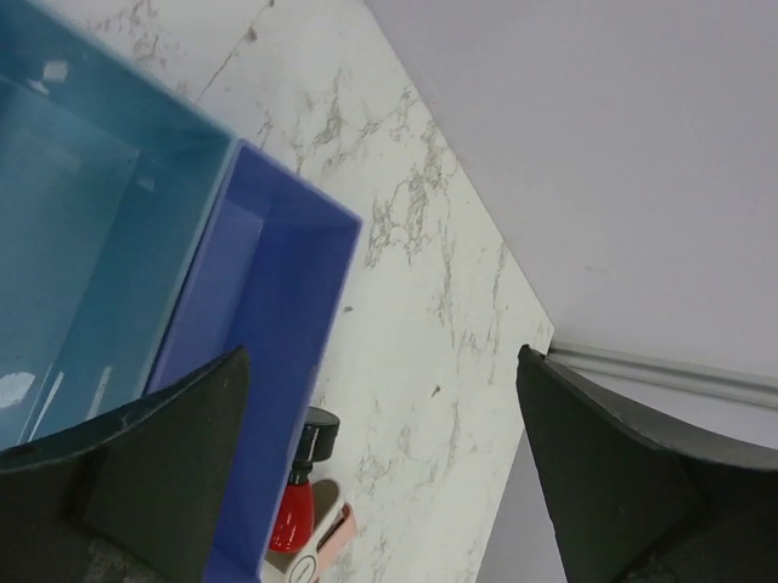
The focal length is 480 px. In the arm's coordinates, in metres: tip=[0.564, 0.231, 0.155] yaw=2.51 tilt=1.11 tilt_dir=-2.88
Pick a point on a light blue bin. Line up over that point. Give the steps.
Light blue bin: pixel (112, 167)
Where the gripper would land: (175, 321)
Offset right in the image ≈ -0.027 m
Offset up in the image ≈ 0.069 m
Image right, in the arm's axes = (cos(yaw), sin(yaw)) = (cos(2.51), sin(2.51)) = (-0.807, 0.590)
Image up, in the arm's axes = (-sin(yaw), cos(yaw)) = (-0.590, -0.807)
Move = offset right × image right + offset up × image up = -0.027 × (-0.807, 0.590) + 0.069 × (-0.590, -0.807) = (-0.019, -0.072) m
Goal = tip + move = (0.564, 0.231) + (-0.019, -0.072) = (0.545, 0.159) m
Distance to move = √((-0.019)² + (-0.072)²) = 0.074 m
Already lined up (within 0.02 m)? 0.074 ≥ 0.02, so no
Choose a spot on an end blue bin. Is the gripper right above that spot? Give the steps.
End blue bin: pixel (265, 278)
Where the gripper would land: (175, 321)
Offset right in the image ≈ 0.042 m
Offset up in the image ≈ 0.019 m
Image right, in the arm's axes = (cos(yaw), sin(yaw)) = (cos(2.51), sin(2.51)) = (-0.807, 0.590)
Image up, in the arm's axes = (-sin(yaw), cos(yaw)) = (-0.590, -0.807)
Move = offset right × image right + offset up × image up = 0.042 × (-0.807, 0.590) + 0.019 × (-0.590, -0.807) = (-0.045, 0.009) m
Goal = tip + move = (0.564, 0.231) + (-0.045, 0.009) = (0.519, 0.240) m
Distance to move = √((-0.045)² + 0.009²) = 0.046 m
Lined up (within 0.02 m)? 0.046 ≥ 0.02, so no
